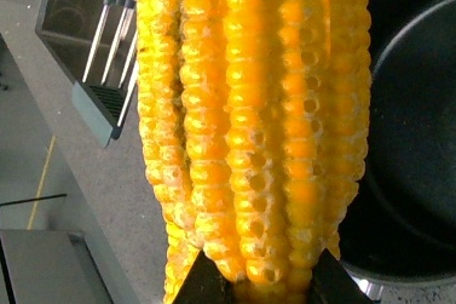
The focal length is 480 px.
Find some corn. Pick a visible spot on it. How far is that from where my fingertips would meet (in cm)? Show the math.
Where the fingertips would meet: at (245, 240), depth ~ 10.0 cm
Corn: at (253, 22), depth ~ 7.9 cm
Forward = object depth - fingertip depth = 7.9 - 10.0 = -2.1 cm
Right of the fingertips ~ 0.0 cm
Down from the fingertips ~ -4.0 cm
Straight-line distance = sqrt(forward**2 + right**2 + down**2) = sqrt((-2.1)**2 + 0.0**2 + (-4.0)**2) = 4.5 cm
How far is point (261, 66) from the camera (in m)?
0.08
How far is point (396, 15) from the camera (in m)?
0.28
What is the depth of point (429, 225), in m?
0.26
